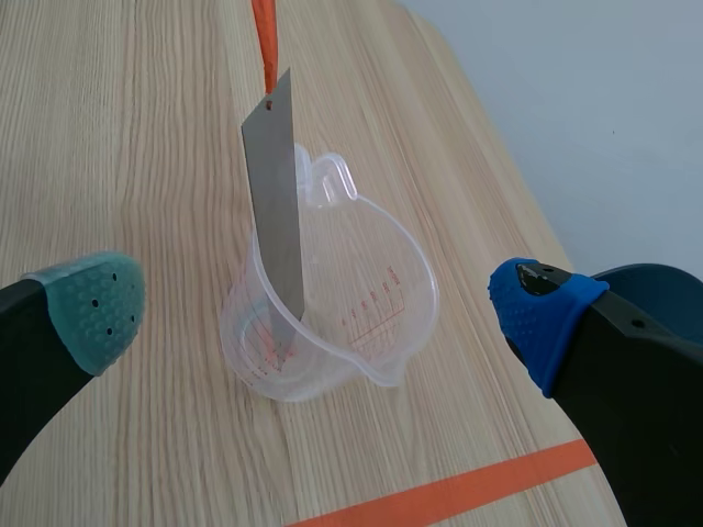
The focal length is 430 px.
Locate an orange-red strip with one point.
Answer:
(264, 38)

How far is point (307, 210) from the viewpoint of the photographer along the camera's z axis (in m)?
0.220

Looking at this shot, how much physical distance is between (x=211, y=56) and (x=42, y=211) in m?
0.204

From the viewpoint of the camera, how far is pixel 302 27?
46.3cm

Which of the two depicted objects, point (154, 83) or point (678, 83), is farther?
point (678, 83)

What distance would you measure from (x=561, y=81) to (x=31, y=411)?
3.142ft

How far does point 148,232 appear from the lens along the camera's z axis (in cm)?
24.2

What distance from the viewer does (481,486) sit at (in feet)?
0.885

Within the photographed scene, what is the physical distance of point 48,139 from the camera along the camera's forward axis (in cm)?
23.9

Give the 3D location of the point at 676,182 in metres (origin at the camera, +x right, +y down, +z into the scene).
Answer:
(0.628, -0.155, 0.839)

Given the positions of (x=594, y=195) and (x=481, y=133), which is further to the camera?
(x=594, y=195)

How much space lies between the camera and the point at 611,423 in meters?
0.077

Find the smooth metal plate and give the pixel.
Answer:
(275, 209)

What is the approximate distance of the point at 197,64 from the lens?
0.341 metres

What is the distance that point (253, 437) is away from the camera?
0.702ft

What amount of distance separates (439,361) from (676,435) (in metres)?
0.250

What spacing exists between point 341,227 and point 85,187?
5.68 inches

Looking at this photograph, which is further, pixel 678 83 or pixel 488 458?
pixel 678 83

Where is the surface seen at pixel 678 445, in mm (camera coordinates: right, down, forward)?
(48, 28, 63)
